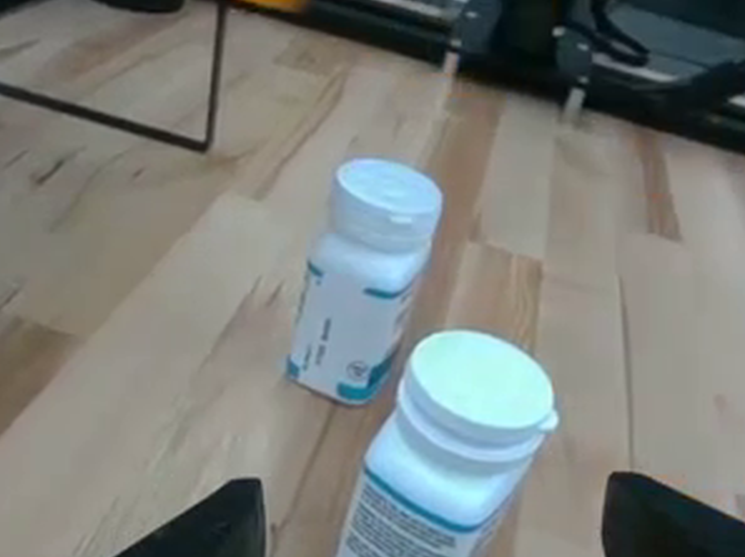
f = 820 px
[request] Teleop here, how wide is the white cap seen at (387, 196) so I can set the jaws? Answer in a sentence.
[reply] From the image, the width of the white cap seen at (387, 196) is estimated at 38 mm.
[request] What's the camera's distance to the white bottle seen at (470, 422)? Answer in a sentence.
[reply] The image puts the white bottle seen at (470, 422) at a depth of 197 mm.
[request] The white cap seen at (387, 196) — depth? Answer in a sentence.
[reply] The estimated depth of the white cap seen at (387, 196) from the camera is 280 mm.
